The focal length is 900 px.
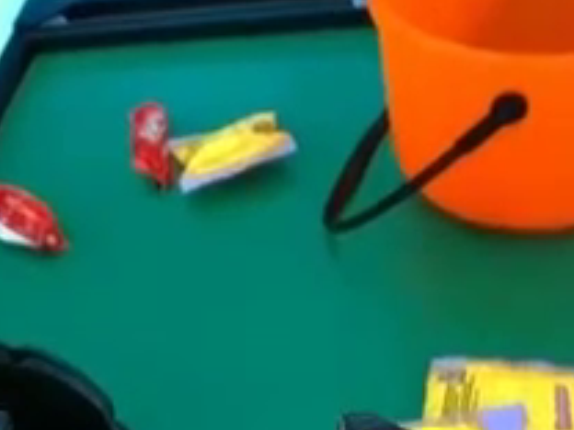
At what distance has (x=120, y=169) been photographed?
64.8 cm

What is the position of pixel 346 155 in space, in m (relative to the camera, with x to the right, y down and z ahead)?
(0.036, -0.038, 0.630)

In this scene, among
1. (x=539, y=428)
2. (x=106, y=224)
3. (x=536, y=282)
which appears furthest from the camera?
(x=106, y=224)

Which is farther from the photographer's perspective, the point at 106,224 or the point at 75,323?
the point at 106,224

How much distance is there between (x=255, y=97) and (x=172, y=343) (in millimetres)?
237

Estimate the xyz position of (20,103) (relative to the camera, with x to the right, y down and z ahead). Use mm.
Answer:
(-220, -94, 728)

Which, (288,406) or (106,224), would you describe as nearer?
(288,406)

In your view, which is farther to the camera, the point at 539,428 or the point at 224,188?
the point at 224,188

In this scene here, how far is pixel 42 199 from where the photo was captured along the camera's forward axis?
632mm

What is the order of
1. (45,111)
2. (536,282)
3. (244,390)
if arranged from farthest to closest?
1. (45,111)
2. (536,282)
3. (244,390)

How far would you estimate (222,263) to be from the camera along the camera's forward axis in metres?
0.567

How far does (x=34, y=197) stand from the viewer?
0.606 metres

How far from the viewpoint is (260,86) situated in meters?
0.702

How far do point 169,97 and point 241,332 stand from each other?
25.2cm

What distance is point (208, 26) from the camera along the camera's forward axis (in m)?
0.758

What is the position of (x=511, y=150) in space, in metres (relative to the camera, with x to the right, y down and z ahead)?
(0.110, -0.031, 0.498)

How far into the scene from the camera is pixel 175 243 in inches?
23.02

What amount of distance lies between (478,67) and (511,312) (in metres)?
0.137

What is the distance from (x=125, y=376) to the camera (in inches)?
19.88

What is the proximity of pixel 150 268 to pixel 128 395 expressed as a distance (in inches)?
3.98

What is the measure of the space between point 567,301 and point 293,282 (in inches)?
5.74

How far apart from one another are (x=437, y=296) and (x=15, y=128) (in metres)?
0.366

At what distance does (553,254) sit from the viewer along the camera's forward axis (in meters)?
0.545
